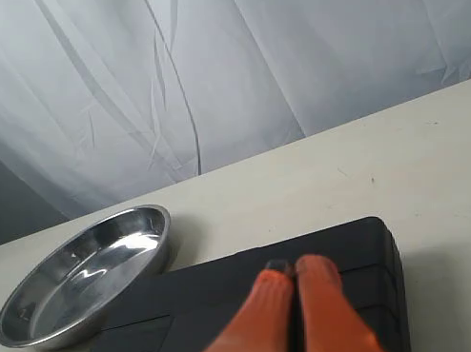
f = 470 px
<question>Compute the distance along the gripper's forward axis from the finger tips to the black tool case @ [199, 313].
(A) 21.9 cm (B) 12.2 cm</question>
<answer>A</answer>
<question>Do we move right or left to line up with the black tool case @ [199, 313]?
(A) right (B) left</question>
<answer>B</answer>
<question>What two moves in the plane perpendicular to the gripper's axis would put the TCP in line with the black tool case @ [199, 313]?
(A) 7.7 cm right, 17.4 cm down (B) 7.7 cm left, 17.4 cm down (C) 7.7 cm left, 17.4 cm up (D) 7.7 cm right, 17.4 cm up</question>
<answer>B</answer>
